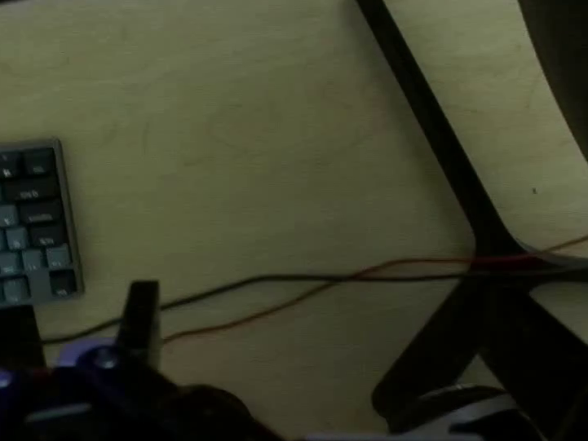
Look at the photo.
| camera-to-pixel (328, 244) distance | 53.1 cm |
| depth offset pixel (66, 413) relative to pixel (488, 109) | -42.2 cm |
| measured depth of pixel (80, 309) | 50.1 cm |
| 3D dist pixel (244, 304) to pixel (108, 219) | 14.1 cm |
